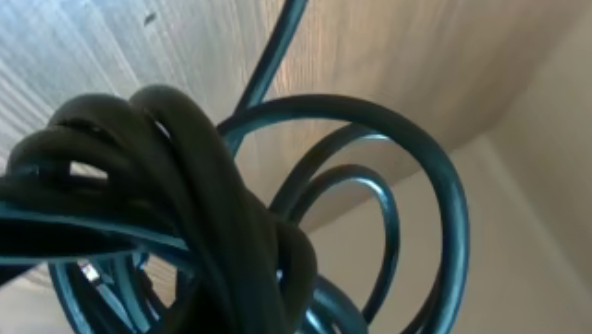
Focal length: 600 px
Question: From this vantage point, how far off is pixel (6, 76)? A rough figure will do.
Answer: 0.27 m

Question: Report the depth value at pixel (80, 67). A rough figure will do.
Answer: 0.30 m

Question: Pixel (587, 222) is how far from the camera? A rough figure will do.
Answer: 0.90 m

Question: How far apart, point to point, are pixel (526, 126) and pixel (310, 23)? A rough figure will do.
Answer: 0.65 m

